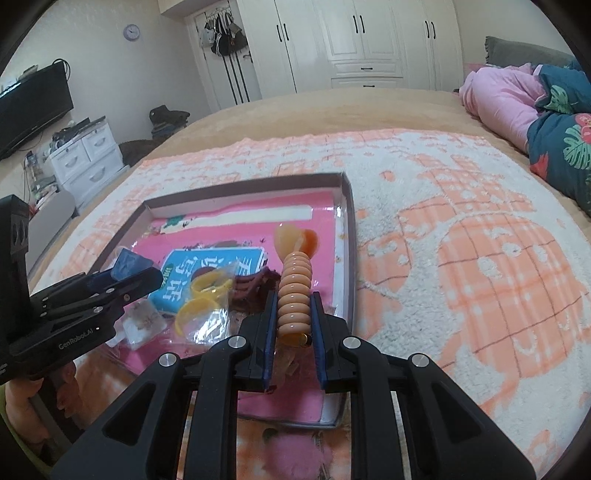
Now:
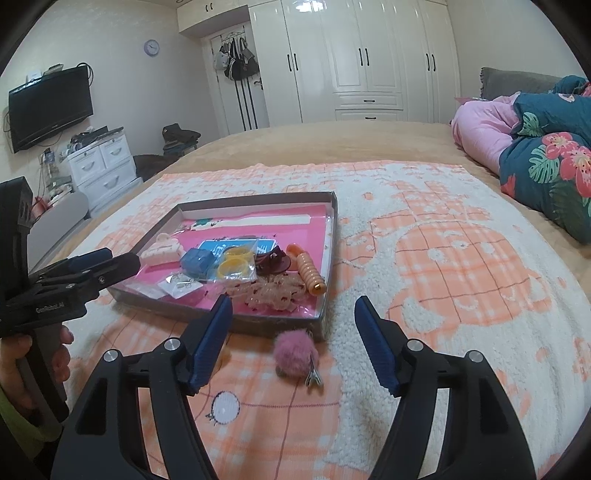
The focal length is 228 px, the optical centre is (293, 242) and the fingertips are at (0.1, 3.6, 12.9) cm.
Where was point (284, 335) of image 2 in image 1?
[280, 442]
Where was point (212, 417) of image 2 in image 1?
out of view
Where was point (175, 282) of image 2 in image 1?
[135, 319]
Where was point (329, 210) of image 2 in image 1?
[339, 198]
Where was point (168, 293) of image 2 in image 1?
[126, 336]
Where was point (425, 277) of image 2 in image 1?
[479, 307]
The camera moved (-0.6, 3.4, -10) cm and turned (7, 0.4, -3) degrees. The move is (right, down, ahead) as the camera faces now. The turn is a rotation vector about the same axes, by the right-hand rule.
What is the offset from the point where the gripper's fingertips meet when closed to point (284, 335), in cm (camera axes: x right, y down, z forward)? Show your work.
Match in image 1: (280, 442)
Lens distortion: too large to triangulate
Estimated depth: about 16.6 cm
Right of the camera: about -0.7 cm
Down from the camera: about 7.2 cm
Offset = (right, down, depth) - fingertips = (-0.7, 7.2, 16.6) - (0.1, 3.6, 12.9) = (-0.8, 3.6, 3.7) cm
If I closed now, would that point be between the fingertips? no
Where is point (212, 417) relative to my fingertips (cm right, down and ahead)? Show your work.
Match in image 1: out of view, so can't triangulate
Estimated depth: about 13.2 cm
Right of the camera: about -6.4 cm
Down from the camera: about 13.9 cm
Offset = (right, down, depth) - fingertips = (-6.4, 13.9, 13.2) - (0.1, 3.6, 12.9) = (-6.5, 10.3, 0.3) cm
If I closed now, would that point be between the fingertips? no
